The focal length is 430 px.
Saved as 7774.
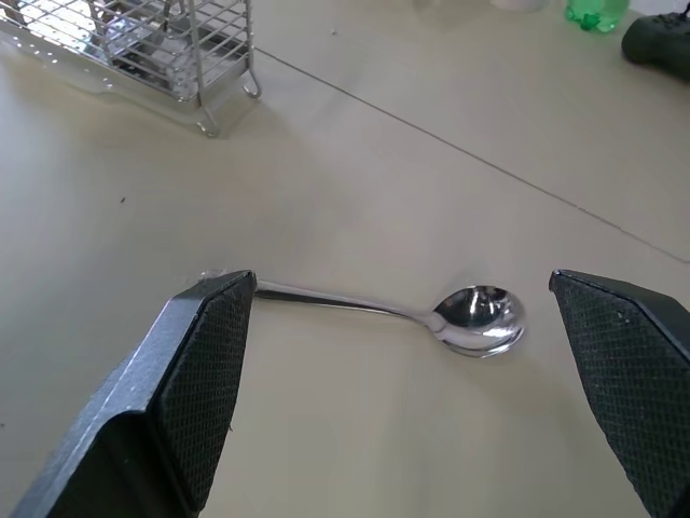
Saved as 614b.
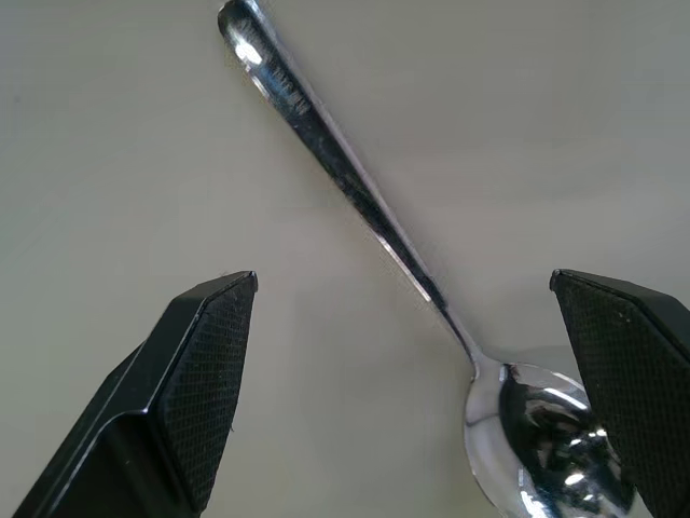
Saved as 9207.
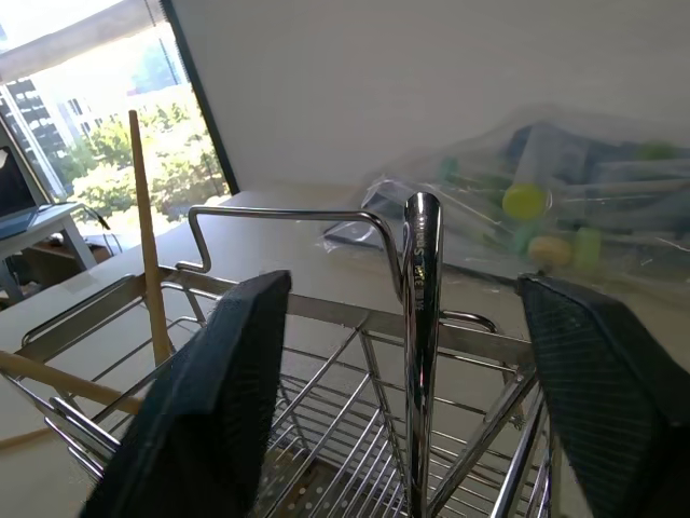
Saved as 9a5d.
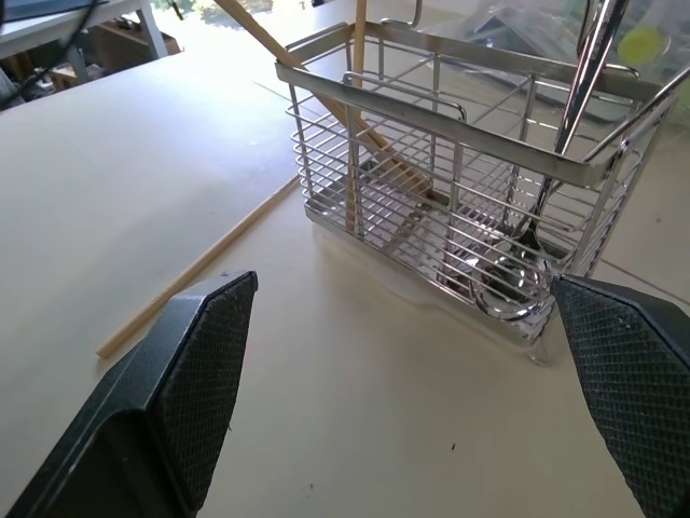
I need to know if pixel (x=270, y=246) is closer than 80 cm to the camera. yep
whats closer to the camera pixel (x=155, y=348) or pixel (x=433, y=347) pixel (x=155, y=348)
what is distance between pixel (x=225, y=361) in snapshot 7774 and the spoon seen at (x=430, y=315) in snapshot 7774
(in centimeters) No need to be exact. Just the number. 16
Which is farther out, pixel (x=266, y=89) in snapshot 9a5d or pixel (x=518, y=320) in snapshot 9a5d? pixel (x=266, y=89) in snapshot 9a5d
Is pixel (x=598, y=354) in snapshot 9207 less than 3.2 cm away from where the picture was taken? nope
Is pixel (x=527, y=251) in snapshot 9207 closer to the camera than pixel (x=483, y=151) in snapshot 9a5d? nope
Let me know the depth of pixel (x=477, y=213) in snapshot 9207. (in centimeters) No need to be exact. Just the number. 41
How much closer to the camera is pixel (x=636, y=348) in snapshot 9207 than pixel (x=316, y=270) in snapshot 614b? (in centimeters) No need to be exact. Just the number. 5
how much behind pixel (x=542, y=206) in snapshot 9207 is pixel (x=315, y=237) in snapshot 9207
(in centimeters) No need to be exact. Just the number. 20
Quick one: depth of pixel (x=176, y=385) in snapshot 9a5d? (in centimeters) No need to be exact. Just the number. 6
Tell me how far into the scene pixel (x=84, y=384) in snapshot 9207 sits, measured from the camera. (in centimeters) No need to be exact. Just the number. 21
